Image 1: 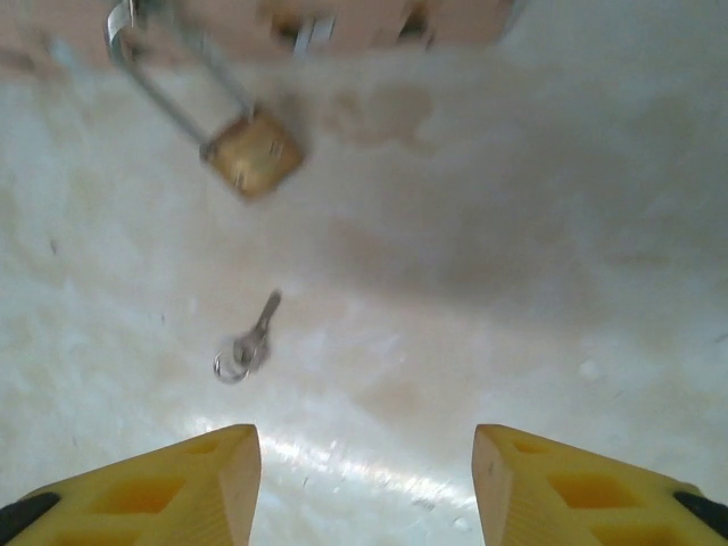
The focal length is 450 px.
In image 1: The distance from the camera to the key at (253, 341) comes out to 188 mm.
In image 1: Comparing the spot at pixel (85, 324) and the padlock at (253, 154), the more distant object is the spot at pixel (85, 324).
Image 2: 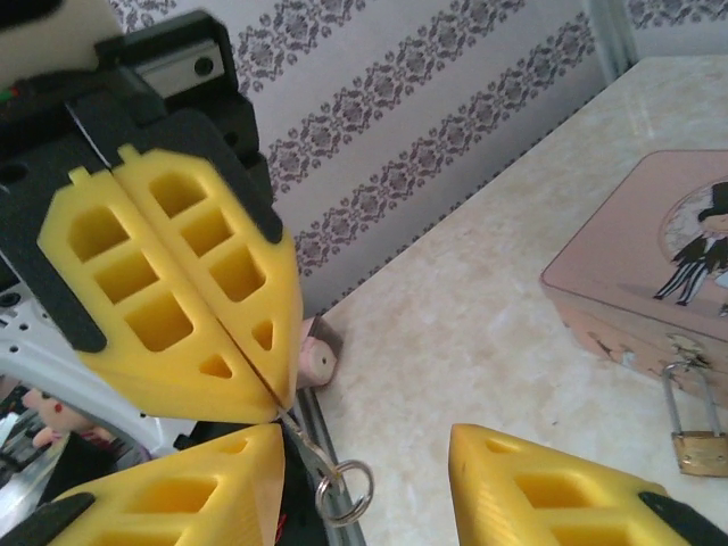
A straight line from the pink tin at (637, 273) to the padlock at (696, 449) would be 122 mm long.
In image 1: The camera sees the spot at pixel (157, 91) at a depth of 189 mm.
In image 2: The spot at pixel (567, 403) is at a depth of 379 mm.
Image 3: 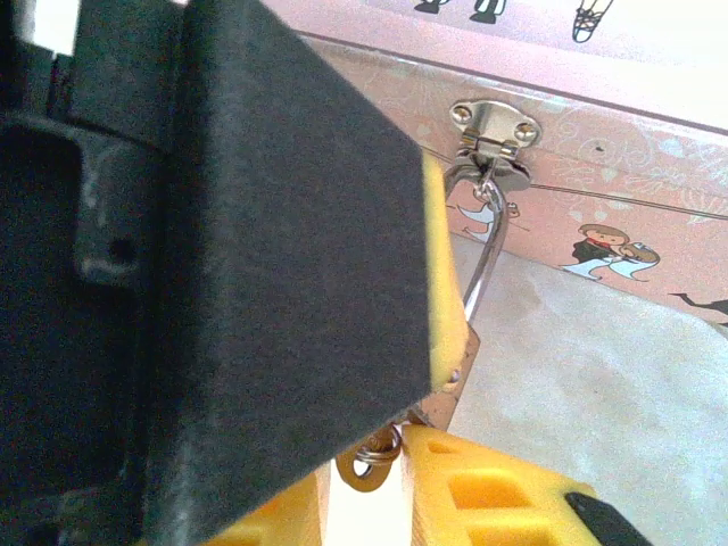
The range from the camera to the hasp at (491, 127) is 109 mm.
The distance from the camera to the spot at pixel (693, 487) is 139 mm.
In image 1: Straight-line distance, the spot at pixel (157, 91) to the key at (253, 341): 114 mm.
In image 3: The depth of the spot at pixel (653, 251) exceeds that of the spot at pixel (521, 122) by 28 mm.
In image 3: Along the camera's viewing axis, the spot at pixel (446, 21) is 111 mm out.
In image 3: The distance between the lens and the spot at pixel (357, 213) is 57 mm.
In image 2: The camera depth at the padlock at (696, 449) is 286 mm.
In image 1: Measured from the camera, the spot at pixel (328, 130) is 181 mm away.
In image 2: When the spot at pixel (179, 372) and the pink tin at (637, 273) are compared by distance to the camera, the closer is the spot at pixel (179, 372).
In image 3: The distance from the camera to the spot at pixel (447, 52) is 107 mm.
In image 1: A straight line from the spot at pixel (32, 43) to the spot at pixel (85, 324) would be 112 mm long.
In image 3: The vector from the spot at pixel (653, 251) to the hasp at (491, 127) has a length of 66 mm.
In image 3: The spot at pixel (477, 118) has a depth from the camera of 109 mm.
